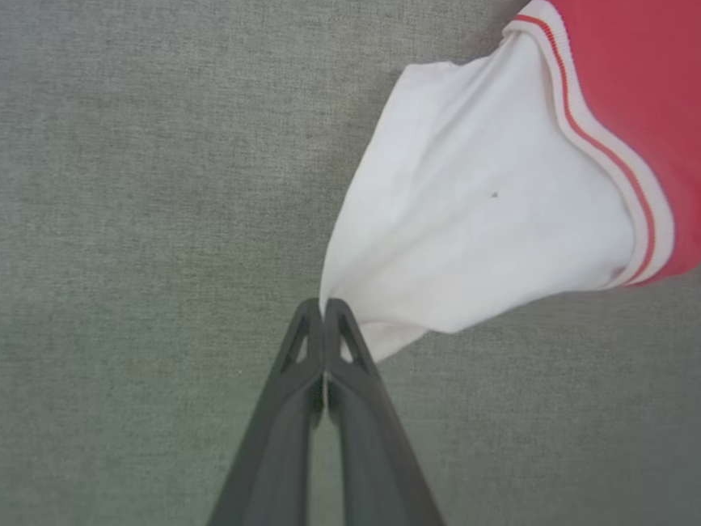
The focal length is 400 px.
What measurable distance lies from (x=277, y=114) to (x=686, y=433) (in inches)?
8.22

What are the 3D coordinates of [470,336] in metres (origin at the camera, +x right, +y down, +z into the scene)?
(0.046, 0.028, 0.155)

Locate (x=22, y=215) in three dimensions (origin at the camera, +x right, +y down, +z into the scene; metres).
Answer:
(-0.120, -0.017, 0.136)

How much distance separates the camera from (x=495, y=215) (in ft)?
0.46

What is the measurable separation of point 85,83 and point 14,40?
0.04m

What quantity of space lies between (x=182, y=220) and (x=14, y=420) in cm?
9.3

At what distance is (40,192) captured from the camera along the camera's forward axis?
13.7 centimetres

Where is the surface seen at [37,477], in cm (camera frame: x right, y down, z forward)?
(-11.2, 7.7, 13.6)

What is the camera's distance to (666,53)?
0.537 feet

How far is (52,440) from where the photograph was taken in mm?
137

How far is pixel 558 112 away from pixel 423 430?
5.12 inches

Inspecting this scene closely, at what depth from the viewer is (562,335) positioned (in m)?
0.16

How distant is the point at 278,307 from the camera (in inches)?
5.78

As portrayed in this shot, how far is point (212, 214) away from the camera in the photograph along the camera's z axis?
0.471ft

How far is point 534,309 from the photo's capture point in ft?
0.52

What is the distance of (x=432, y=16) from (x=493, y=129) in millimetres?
59

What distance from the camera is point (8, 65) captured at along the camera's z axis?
13.9 centimetres

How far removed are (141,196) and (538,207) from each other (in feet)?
0.47
